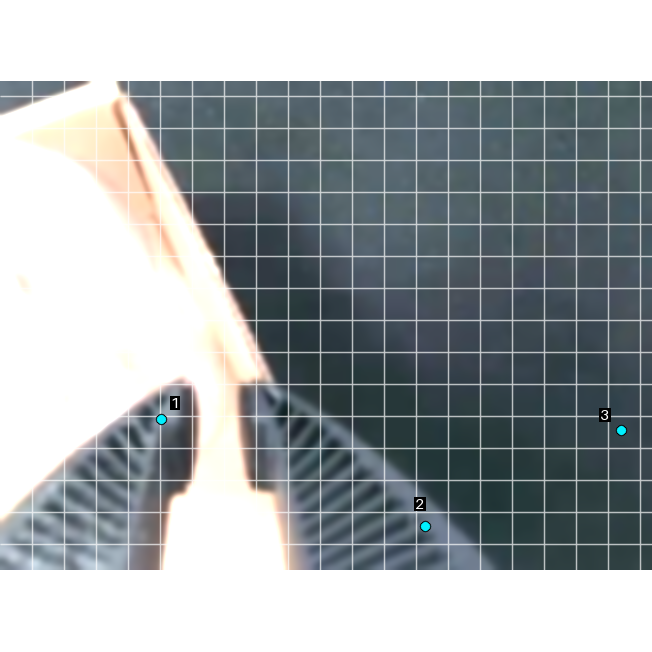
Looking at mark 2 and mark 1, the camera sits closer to mark 2.
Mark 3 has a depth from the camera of 18.0 cm.
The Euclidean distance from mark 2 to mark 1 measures 4.6 cm.
